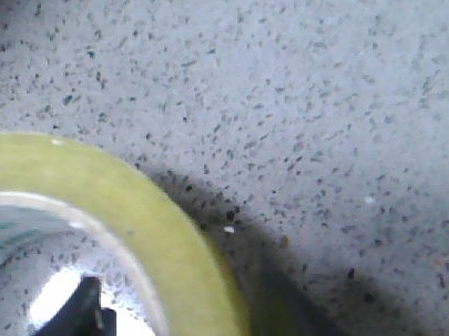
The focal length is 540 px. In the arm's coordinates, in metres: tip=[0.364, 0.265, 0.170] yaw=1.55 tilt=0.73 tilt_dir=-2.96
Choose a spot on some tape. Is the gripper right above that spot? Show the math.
Tape: pixel (202, 277)
Spot straight below the gripper: (184, 313)
Offset right in the picture ≈ 0.005 m
Offset up in the picture ≈ 0.007 m
Picture right, in the arm's axes = (cos(yaw), sin(yaw)) = (cos(1.55), sin(1.55)) = (0.021, 1.000)
Picture up, in the arm's axes = (-sin(yaw), cos(yaw)) = (-1.000, 0.021)
Move = offset right × picture right + offset up × picture up = 0.005 × (0.021, 1.000) + 0.007 × (-1.000, 0.021) = (-0.007, 0.005) m
Target = tip + move = (0.364, 0.265) + (-0.007, 0.005) = (0.357, 0.270) m
Length of the move = √((-0.007)² + 0.005²) = 0.009 m
Lined up (within 0.02 m)? 0.009 < 0.02, so yes
